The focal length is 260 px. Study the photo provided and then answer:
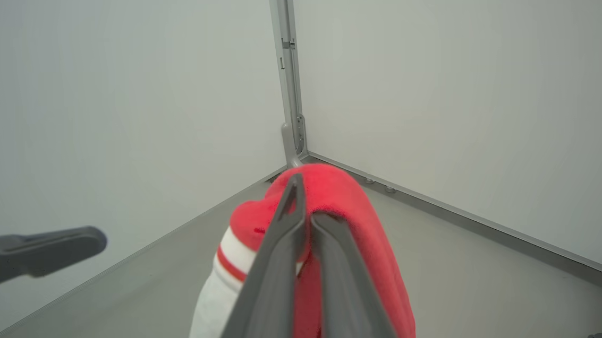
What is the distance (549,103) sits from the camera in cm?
49.6

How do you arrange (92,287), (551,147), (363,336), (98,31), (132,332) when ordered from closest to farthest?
(363,336) → (98,31) → (551,147) → (132,332) → (92,287)

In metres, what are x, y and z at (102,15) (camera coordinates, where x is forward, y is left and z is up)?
(0.472, 0.382, 0.296)

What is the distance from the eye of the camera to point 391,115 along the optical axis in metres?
0.743

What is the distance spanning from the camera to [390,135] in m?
0.778

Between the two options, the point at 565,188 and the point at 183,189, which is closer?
the point at 565,188

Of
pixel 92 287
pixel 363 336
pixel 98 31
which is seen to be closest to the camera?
pixel 363 336

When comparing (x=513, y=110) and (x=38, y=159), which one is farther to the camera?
(x=513, y=110)

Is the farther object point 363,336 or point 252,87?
point 252,87

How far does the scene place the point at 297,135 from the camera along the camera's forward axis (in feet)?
3.334

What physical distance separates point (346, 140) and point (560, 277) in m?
0.662

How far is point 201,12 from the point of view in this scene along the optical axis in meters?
0.591

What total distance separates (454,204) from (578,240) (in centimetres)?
26.3

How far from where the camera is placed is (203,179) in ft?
2.514

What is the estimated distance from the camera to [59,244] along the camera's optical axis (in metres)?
0.102

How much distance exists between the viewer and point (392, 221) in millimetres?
823

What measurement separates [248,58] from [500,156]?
683mm

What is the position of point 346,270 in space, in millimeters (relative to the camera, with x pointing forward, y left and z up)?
(66, -11, -25)

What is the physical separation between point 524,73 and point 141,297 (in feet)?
3.380

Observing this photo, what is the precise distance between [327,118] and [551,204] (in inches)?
25.16

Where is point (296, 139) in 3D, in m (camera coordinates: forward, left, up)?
(1.009, 0.016, 0.116)

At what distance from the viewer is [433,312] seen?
1.932ft

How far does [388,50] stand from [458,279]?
1.975 ft
